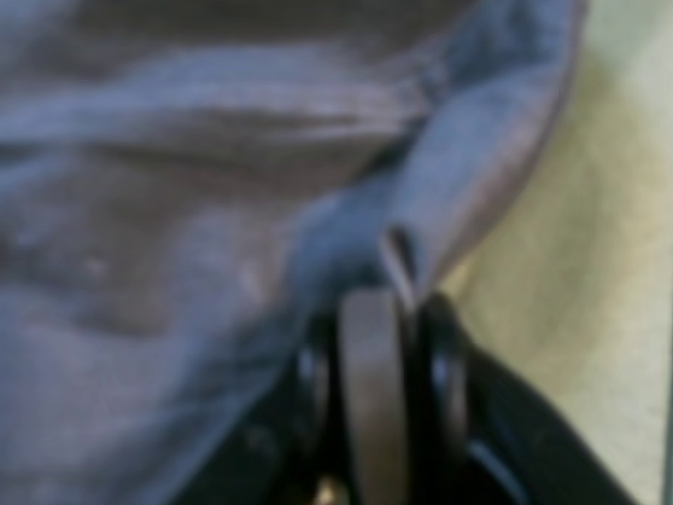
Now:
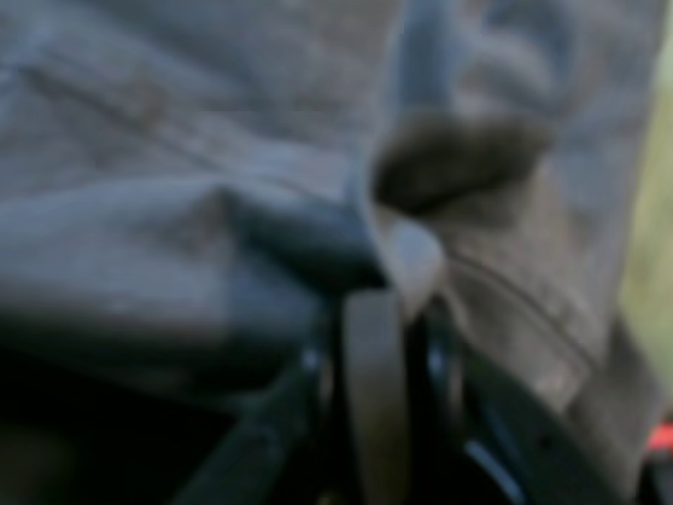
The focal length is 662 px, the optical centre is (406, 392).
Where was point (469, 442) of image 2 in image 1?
on the gripper
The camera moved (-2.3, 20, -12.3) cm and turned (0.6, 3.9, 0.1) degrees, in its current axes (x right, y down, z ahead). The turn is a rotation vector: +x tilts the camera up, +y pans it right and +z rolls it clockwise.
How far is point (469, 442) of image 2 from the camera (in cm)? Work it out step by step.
Match in image 1: it moves with the camera, so can't triangulate
Depth by eye ≈ 9.0 cm
